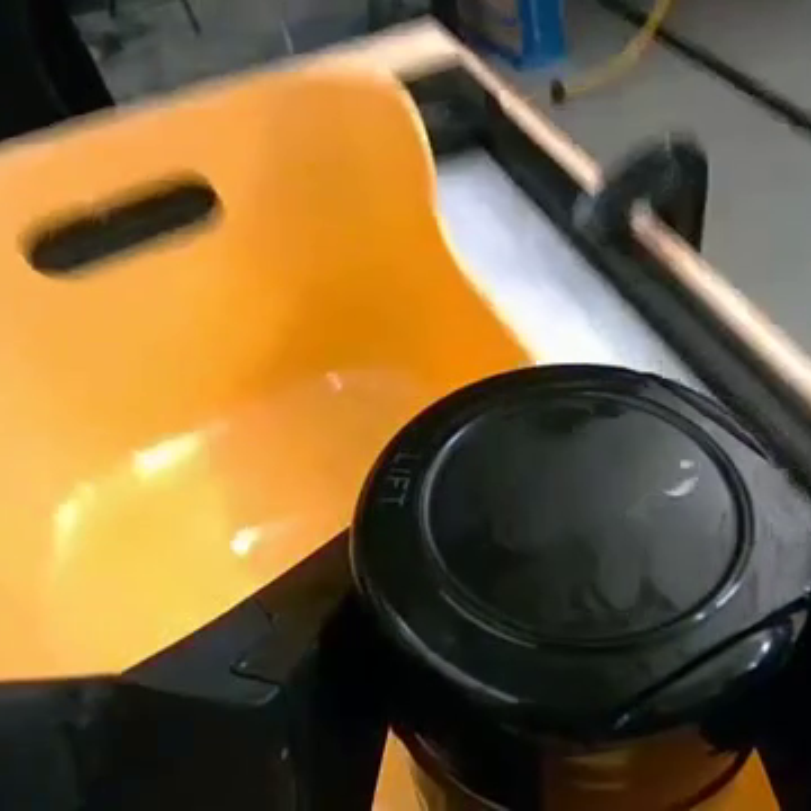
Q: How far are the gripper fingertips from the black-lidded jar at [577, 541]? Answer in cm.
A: About 3.6 cm
